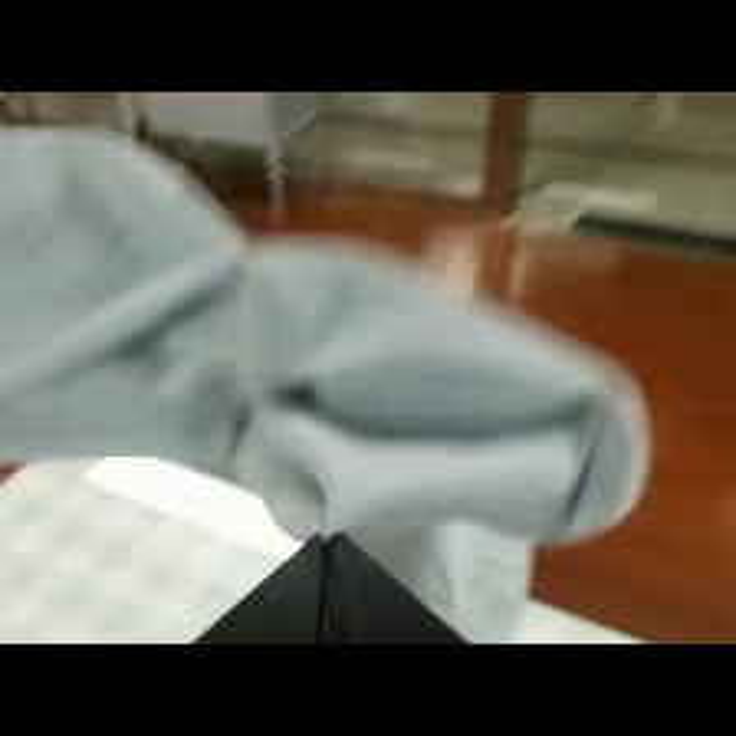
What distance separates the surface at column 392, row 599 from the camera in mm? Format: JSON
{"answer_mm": 153}
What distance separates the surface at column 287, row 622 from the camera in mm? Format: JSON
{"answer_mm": 140}
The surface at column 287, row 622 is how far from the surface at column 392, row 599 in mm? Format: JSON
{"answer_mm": 25}
